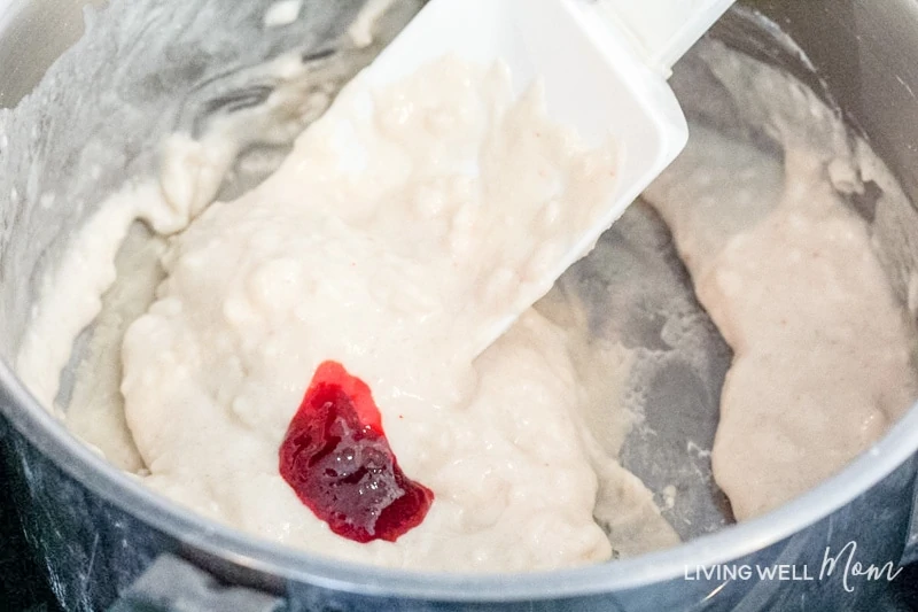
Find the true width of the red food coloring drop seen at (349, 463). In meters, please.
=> About 0.021 meters.
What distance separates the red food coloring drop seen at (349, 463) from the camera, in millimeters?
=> About 293 millimeters.
